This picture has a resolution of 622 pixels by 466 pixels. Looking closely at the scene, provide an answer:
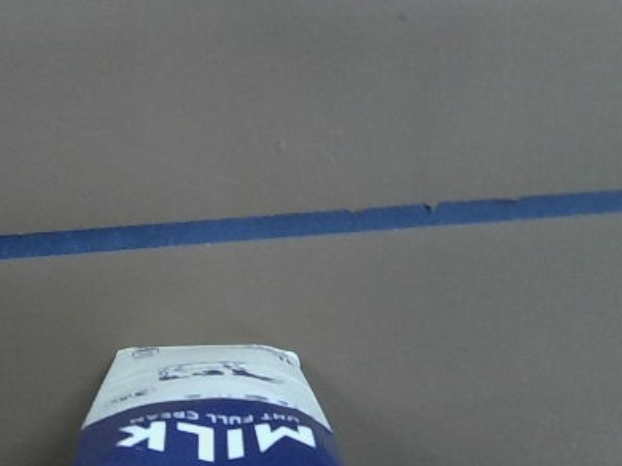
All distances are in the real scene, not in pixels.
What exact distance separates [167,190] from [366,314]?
9.7 cm

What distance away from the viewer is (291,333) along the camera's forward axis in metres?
0.306

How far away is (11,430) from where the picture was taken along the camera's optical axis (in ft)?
0.956

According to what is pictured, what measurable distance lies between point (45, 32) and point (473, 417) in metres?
0.237

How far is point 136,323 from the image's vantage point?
11.67 inches

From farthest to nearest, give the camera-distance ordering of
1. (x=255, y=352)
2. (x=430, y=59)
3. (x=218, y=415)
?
(x=430, y=59), (x=255, y=352), (x=218, y=415)

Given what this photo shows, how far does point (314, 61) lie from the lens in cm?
30.2

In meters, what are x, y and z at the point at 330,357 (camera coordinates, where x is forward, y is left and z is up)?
(0.309, -0.008, -0.052)

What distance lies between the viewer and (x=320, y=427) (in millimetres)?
210

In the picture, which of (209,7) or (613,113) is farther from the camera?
(613,113)

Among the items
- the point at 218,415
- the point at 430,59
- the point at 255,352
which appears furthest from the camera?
the point at 430,59

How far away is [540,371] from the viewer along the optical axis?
0.324 metres

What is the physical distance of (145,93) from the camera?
0.292 metres

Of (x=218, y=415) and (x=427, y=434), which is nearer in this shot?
(x=218, y=415)

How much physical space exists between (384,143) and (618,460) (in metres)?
0.171

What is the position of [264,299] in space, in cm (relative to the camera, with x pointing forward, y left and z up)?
(30.4, 1.9, -2.8)

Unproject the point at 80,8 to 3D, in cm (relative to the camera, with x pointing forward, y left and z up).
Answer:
(28.7, 9.1, 8.8)

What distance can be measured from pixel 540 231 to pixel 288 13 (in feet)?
0.451

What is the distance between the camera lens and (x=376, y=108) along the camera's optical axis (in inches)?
12.07

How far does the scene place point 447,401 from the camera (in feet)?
1.044

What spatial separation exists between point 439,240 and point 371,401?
0.240 ft
